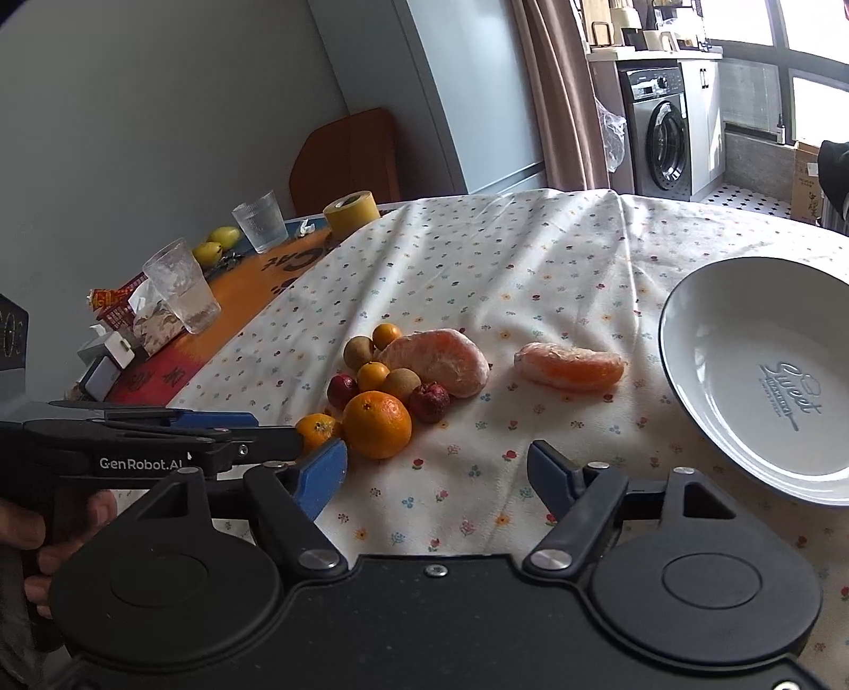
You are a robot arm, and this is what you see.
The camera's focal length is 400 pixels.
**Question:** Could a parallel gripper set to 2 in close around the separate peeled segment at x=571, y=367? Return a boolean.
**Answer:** True

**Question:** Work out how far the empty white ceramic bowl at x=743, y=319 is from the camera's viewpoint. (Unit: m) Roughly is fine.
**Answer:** 0.22 m

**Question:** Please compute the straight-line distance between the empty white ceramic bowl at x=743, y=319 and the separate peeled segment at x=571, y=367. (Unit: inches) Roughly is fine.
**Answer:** 6 in

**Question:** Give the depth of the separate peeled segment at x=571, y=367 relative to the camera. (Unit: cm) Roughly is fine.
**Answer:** 23 cm

